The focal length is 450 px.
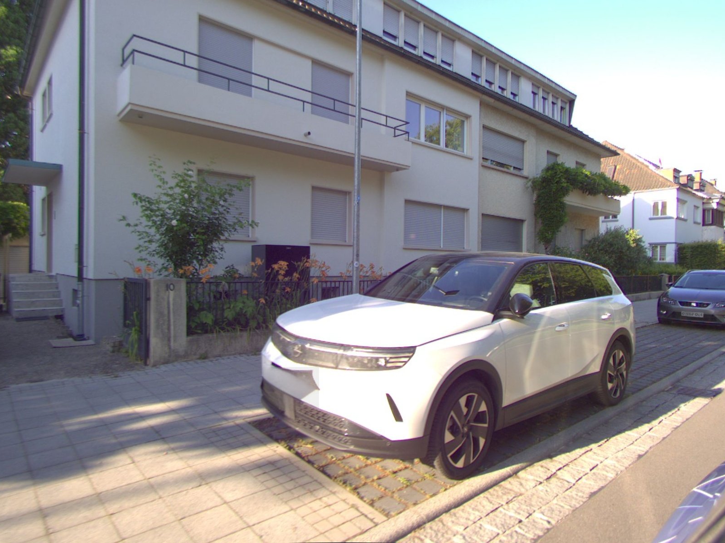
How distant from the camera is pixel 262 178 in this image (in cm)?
1015

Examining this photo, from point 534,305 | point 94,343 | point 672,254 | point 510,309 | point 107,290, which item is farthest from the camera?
point 672,254

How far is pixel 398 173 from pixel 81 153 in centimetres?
791

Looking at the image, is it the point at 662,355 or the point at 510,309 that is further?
the point at 662,355

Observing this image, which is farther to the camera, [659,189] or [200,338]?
[659,189]

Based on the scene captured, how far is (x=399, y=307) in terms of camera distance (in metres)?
3.66

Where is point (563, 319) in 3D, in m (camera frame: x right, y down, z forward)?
(1.82, 0.42, 4.18)

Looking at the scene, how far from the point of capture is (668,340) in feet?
30.4

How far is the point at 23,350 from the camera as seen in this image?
6.64 metres

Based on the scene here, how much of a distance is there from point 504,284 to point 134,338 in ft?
16.1

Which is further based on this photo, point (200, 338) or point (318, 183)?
point (318, 183)

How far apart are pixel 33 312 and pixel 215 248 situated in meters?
5.57

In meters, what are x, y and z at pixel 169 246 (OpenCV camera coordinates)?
(-3.15, -0.39, 7.22)

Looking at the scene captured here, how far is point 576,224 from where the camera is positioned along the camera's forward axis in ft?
71.1

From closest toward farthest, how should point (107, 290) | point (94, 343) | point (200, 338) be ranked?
1. point (200, 338)
2. point (94, 343)
3. point (107, 290)

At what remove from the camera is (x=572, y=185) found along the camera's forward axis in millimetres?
17641

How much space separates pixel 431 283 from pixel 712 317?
9452 mm

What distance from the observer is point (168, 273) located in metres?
7.21

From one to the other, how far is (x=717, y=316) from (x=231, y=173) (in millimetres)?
11822

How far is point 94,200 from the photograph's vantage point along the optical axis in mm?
7898

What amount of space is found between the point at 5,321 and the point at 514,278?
34.6 feet

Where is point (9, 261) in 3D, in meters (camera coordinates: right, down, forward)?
(-13.44, -0.35, 16.65)

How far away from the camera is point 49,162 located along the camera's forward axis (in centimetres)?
1204
